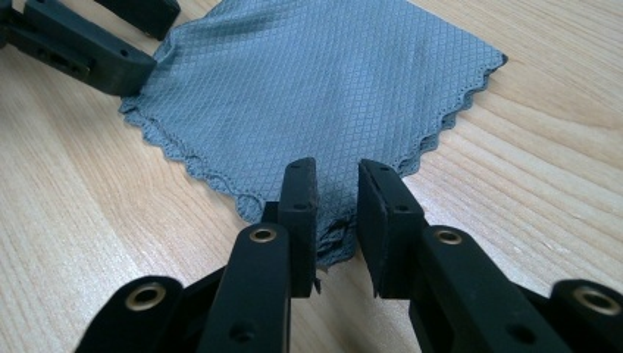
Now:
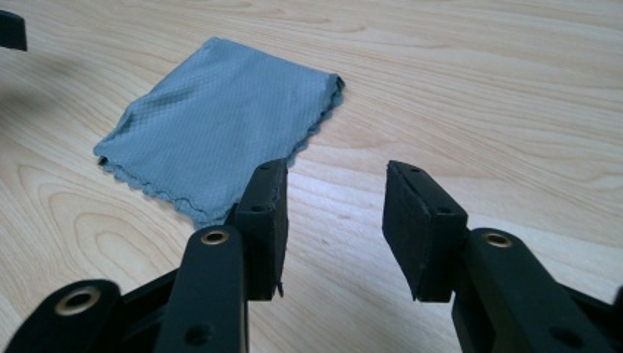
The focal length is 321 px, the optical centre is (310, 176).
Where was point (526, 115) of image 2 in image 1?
out of view
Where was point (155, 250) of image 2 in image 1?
hidden
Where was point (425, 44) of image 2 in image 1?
out of view
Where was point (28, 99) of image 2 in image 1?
out of view
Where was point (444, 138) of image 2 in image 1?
out of view
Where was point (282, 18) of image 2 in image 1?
out of view
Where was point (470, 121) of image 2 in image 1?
out of view
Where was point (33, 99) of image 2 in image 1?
out of view
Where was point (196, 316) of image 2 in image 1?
on the gripper
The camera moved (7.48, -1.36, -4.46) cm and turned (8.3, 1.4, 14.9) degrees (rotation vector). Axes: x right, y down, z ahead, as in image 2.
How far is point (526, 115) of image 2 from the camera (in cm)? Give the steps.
Same point in image 1: out of view, so can't triangulate
Estimated depth ≈ 17.6 cm
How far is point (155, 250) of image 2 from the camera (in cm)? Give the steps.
Same point in image 1: hidden, so can't triangulate
Estimated depth ≈ 16.0 cm
